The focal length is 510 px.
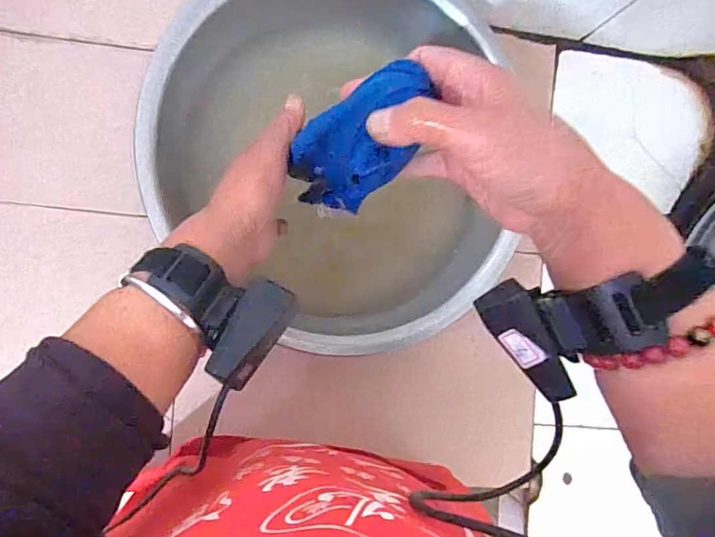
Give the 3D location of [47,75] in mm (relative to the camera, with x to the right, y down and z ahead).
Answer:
(-309, -191, 487)

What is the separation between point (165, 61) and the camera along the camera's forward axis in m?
0.441

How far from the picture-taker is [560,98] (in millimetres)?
663

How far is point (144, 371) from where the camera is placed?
27.2 centimetres

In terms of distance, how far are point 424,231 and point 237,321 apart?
0.961 ft

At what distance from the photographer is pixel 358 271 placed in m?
0.568

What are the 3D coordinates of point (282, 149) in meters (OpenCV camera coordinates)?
(-0.055, -0.084, 0.363)

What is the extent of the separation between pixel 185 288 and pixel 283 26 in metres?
0.322

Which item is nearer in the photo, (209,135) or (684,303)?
(684,303)

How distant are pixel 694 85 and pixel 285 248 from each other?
575 mm

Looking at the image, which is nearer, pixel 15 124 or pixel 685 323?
pixel 685 323

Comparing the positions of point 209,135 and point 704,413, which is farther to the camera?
point 209,135

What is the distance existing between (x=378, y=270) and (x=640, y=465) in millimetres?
327

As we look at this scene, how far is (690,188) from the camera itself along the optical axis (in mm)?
700

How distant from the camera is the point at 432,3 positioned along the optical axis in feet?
1.687

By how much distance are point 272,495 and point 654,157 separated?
0.647 metres

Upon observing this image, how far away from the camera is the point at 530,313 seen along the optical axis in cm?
29.2

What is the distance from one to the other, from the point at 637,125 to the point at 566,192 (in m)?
0.510

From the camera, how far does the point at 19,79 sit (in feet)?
1.566

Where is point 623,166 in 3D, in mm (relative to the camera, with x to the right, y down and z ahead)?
(326, -125, 675)

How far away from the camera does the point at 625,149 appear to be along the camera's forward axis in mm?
678

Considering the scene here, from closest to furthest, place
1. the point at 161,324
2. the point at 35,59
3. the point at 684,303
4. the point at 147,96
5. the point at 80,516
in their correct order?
the point at 80,516
the point at 684,303
the point at 161,324
the point at 147,96
the point at 35,59

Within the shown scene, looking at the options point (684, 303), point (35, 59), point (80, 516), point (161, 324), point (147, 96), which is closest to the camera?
point (80, 516)
